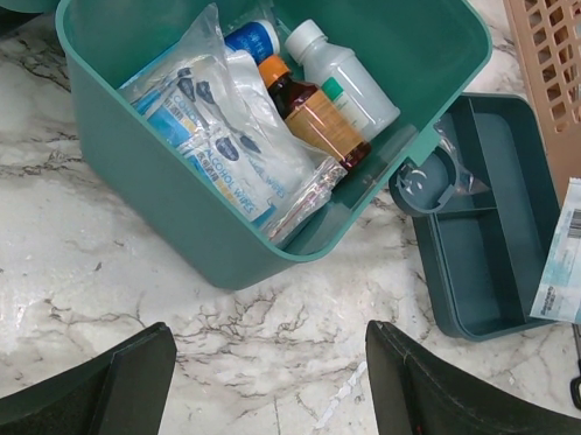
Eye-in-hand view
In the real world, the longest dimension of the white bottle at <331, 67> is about 0.098 metres.
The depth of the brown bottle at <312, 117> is 0.320 metres.
